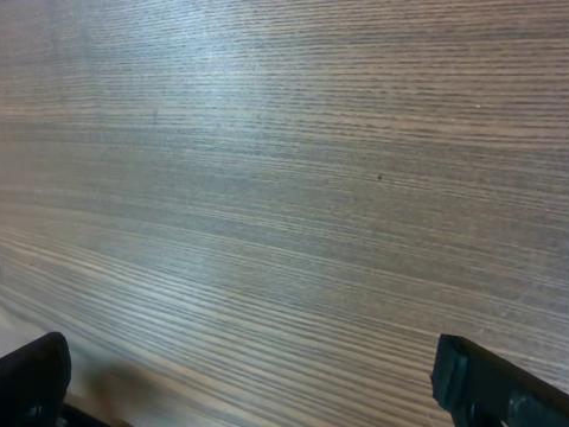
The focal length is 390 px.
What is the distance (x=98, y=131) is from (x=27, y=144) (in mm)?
102

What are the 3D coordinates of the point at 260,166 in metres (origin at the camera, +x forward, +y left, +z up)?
(0.263, 0.017, 0.032)

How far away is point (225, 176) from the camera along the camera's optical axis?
0.907 feet

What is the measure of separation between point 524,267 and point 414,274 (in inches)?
2.26

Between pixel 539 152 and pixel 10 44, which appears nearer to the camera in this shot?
pixel 539 152

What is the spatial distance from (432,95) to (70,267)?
1.197 feet

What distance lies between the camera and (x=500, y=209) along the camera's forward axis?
0.214 m

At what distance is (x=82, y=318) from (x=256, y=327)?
8.63 inches

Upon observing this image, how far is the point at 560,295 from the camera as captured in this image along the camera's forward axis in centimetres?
21.5

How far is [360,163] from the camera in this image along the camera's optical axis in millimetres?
236

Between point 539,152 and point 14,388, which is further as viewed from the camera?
point 539,152

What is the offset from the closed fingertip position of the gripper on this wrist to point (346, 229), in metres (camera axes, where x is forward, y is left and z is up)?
(0.158, -0.047, 0.024)

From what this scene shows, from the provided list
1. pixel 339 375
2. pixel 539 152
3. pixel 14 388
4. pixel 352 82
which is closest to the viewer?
pixel 14 388

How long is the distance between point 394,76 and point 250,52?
3.56 inches

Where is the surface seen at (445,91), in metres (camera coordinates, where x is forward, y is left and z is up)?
(0.209, -0.085, 0.064)

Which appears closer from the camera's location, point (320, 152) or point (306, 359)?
point (320, 152)

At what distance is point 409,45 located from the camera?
209 millimetres

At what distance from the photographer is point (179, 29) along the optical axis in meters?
0.258

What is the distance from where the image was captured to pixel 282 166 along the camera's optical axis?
257 millimetres

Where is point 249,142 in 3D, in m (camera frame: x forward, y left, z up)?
(0.262, 0.024, 0.048)

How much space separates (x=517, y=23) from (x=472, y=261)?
4.89 inches

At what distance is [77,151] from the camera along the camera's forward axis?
0.329m

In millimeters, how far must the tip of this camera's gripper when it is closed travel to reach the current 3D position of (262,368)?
240

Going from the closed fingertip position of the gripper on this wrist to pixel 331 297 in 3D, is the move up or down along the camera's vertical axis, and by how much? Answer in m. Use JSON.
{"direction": "down", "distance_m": 0.023}

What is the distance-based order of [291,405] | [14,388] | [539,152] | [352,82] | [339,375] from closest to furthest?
1. [14,388]
2. [539,152]
3. [352,82]
4. [339,375]
5. [291,405]

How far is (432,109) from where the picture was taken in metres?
0.213

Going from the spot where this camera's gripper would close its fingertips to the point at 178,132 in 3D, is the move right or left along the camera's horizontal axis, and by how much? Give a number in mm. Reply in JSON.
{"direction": "left", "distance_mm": 72}
